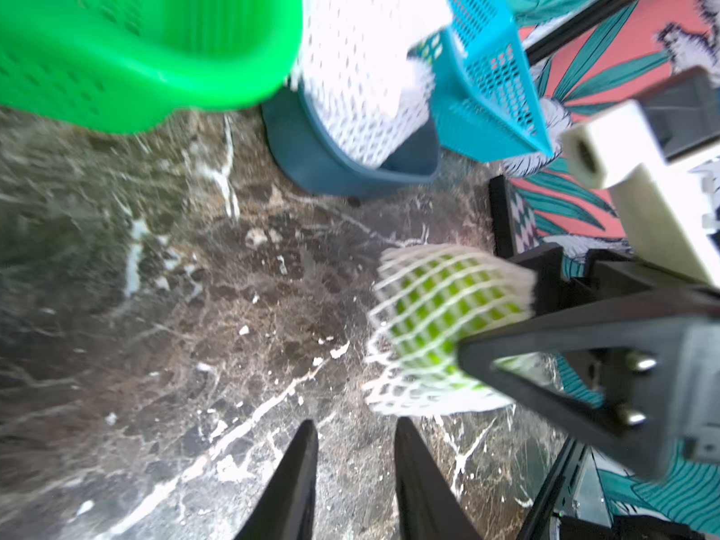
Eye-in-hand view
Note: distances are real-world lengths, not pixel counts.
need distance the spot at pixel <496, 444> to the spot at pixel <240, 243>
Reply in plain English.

The spot at pixel <240, 243> lies at a distance from the spot at pixel <496, 444> of about 370 mm.

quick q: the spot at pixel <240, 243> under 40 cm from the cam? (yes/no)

yes

